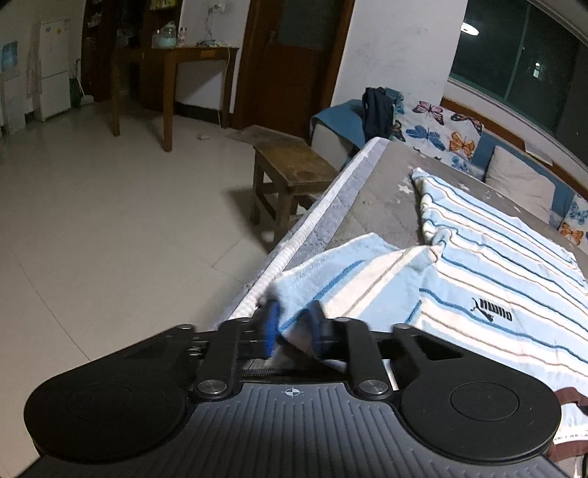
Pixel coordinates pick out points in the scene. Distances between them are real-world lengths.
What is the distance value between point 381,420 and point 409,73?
2.138 meters

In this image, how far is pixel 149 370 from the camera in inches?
2.43

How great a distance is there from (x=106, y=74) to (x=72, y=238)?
329.8 centimetres

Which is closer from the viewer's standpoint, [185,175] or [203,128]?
[185,175]

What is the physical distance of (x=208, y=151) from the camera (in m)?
1.939

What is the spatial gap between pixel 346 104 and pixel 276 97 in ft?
3.958

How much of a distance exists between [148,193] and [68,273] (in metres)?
0.682

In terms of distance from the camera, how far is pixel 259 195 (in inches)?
47.92

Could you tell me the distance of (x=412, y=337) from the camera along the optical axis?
3.31 inches

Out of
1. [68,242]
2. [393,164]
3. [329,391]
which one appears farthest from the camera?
[68,242]

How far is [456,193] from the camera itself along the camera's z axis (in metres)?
0.377

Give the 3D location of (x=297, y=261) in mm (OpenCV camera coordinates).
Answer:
(3, 15, 218)

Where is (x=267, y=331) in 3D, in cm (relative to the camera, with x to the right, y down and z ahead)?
(-1.0, 3.5, 10.3)

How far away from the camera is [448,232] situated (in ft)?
0.851

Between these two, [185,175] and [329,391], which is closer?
[329,391]

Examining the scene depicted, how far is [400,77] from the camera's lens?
63.95 inches

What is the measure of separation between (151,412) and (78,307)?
111.8cm

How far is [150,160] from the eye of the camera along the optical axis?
1.709 meters

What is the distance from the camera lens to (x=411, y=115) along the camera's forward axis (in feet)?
4.891

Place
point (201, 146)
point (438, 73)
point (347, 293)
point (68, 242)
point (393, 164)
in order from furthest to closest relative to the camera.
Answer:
point (201, 146)
point (438, 73)
point (68, 242)
point (393, 164)
point (347, 293)

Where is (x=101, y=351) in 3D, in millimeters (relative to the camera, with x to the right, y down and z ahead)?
(-649, 370, 712)

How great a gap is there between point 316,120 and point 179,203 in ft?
2.734
